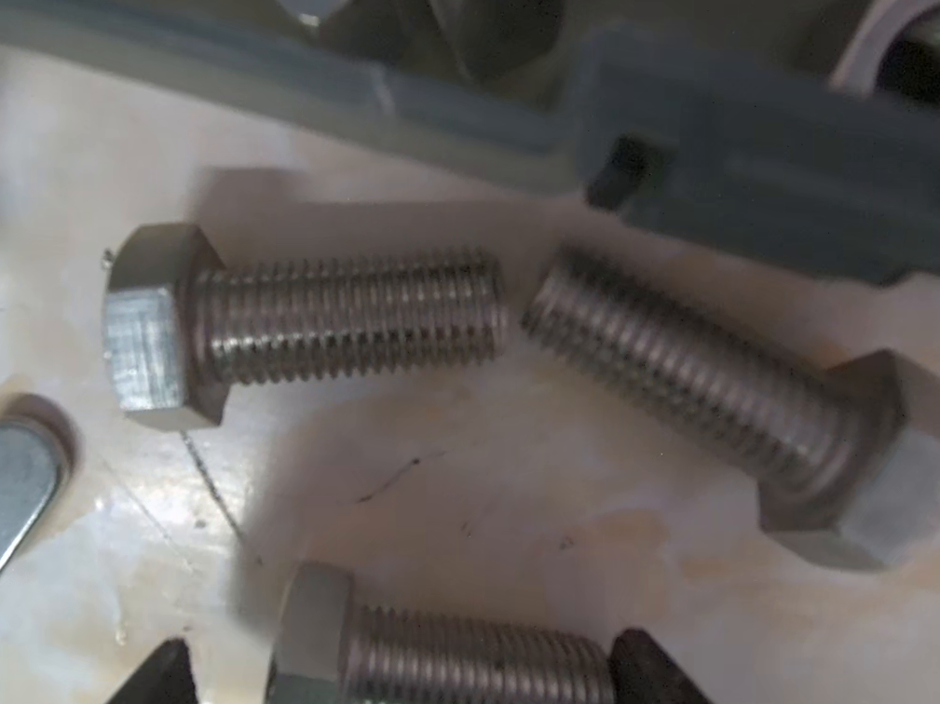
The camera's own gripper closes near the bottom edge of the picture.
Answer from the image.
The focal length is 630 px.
[request] side-to-side offset of the silver hex-head bolt at <432, 686> from fingertips
(in inches)
[reply] That's 0.1 inches right.
